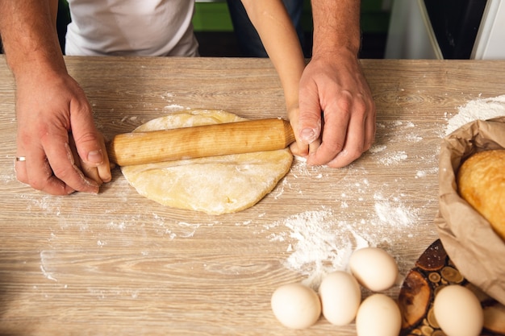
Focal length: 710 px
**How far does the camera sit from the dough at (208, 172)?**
34.2 inches or so.

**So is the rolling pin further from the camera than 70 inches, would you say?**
nope

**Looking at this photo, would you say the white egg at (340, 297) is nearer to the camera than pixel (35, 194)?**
yep

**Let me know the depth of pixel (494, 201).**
Looks like 27.4 inches.

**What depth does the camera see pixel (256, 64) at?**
About 39.9 inches.

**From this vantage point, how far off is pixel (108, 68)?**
The camera is 40.1 inches from pixel (108, 68).

